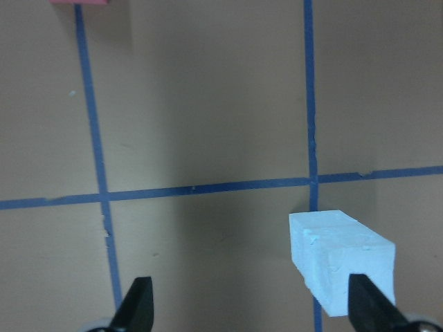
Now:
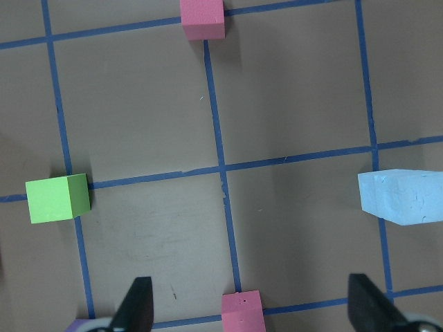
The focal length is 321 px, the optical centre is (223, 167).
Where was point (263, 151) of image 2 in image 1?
[163, 176]
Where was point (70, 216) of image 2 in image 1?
out of view
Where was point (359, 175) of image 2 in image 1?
[291, 216]
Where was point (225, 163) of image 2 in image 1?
[109, 190]
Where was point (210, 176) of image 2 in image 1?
[86, 207]
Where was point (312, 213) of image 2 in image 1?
[226, 261]
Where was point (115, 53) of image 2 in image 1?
out of view
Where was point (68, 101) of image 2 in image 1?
out of view
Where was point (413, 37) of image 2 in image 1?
[380, 30]
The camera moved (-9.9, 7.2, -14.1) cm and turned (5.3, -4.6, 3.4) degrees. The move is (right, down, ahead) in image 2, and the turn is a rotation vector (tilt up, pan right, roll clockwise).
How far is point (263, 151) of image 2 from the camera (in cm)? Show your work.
Same point in image 1: (163, 176)
Lens distortion: small
Corrected for the turn = (163, 176) rotated by (-5.3, 4.6, -3.4) degrees = (191, 208)
Shift in x = 191 − 263 = -72 px
Pixels from centre = 191 − 223 = -32 px
Depth = (focal length × move right − pixels from centre × move ahead) / shift = (321 × (-9.9) − (-32) × (-14.1)) / (-72) = (-3177.9 − 451.2) / (-72) = -3629.1 / (-72) = 50.4 cm
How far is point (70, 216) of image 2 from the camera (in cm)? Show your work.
Same point in image 1: out of view, so can't triangulate
Estimated depth ≈ 44.7 cm
